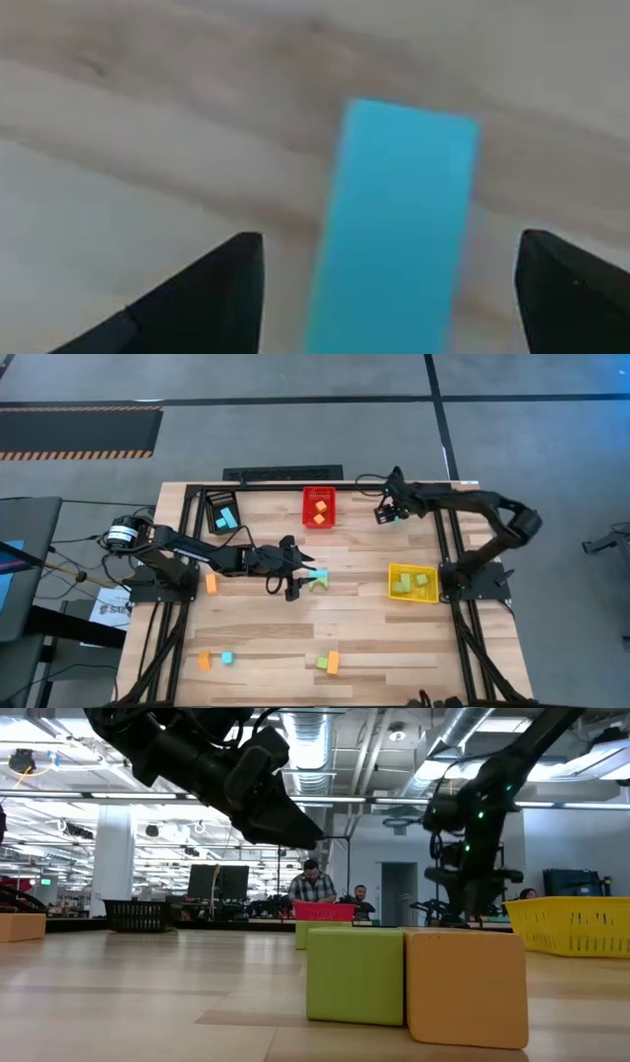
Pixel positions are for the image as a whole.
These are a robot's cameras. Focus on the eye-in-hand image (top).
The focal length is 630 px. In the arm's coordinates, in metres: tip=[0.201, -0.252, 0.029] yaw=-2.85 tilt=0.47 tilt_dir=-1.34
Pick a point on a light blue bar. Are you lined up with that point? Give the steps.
Light blue bar: at (389, 246)
Spot straight below the gripper: (379, 253)
Gap right in the picture ≈ 0.002 m
Gap up in the picture ≈ 0.001 m
Picture right, in the arm's axes = (cos(yaw), sin(yaw)) = (cos(-2.85), sin(-2.85)) = (-0.958, -0.287)
Picture up, in the arm's axes = (-sin(yaw), cos(yaw)) = (0.287, -0.958)
Move = gap right × picture right + gap up × picture up = 0.002 × (-0.958, -0.287) + 0.001 × (0.287, -0.958) = (-0.002, -0.002) m
Target = tip + move = (0.201, -0.252) + (-0.002, -0.002) = (0.199, -0.254) m
Distance to move = √((-0.002)² + (-0.002)²) = 0.003 m
Lined up (within 0.02 m)? 0.003 < 0.02, so yes
